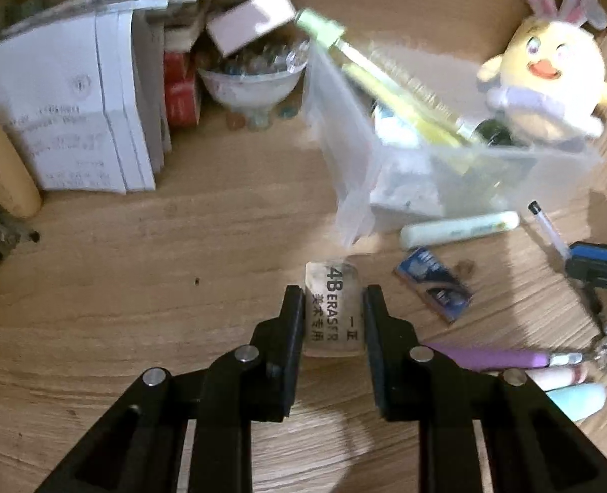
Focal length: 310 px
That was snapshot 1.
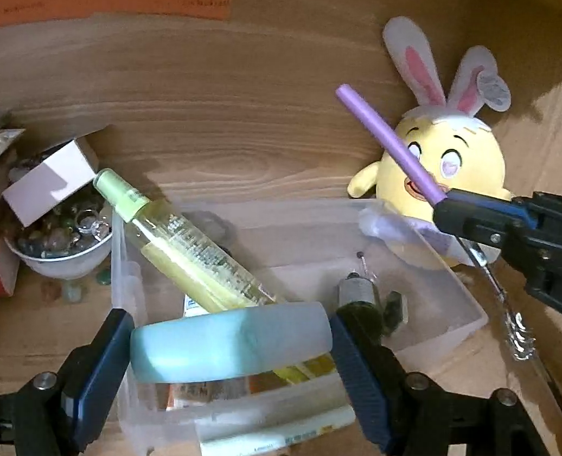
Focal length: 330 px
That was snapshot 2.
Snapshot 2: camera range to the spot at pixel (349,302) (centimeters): 24.1
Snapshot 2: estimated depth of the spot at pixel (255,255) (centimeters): 31.2
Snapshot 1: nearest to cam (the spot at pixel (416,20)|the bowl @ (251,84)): bowl @ (251,84)
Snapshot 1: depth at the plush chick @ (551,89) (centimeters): 23.9
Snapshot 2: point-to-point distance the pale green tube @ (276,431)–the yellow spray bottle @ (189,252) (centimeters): 12.7
